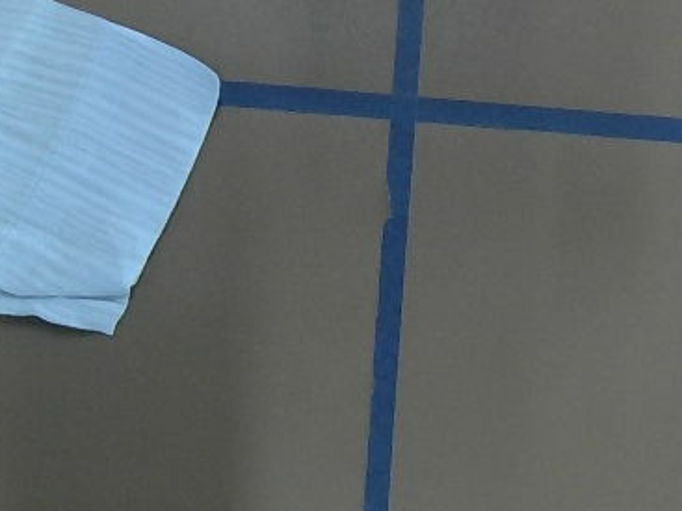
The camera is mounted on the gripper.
(1) Tell me how far it is between the surface at 93,400 and the surface at 246,498. Roughly is fine.
Solution: The 3D distance between the surface at 93,400 and the surface at 246,498 comes to 7 centimetres.
(2) how far is it the surface at 199,339 to the surface at 554,478
Roughly is fine.
Solution: The distance from the surface at 199,339 to the surface at 554,478 is 15 centimetres.
(3) Depth estimate for the surface at 233,459, please. Roughly is fine.
Solution: The camera sees the surface at 233,459 at a depth of 34 centimetres.
(4) How far is the surface at 199,339 from where the picture was taken? Roughly is fine.
Solution: Relative to the camera, the surface at 199,339 sits at a depth of 34 centimetres.
(5) I want to know how far the surface at 246,498 is from the camera. Roughly is fine.
Solution: Seen from the camera, the surface at 246,498 lies at a depth of 33 centimetres.
(6) How far do you reckon the surface at 39,465 is from the surface at 374,432? Roughly is fine.
Solution: Measured point to point, the surface at 39,465 and the surface at 374,432 are 13 centimetres apart.
